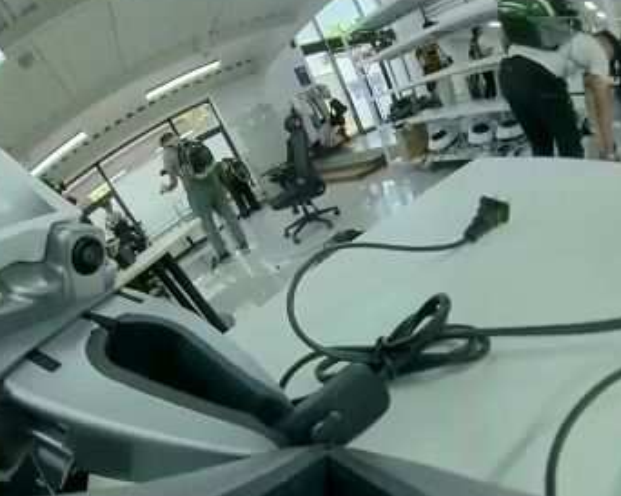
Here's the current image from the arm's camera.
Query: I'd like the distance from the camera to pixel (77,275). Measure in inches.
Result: 4
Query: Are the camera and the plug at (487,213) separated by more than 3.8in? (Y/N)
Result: Y
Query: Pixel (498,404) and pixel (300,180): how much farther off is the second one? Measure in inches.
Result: 104
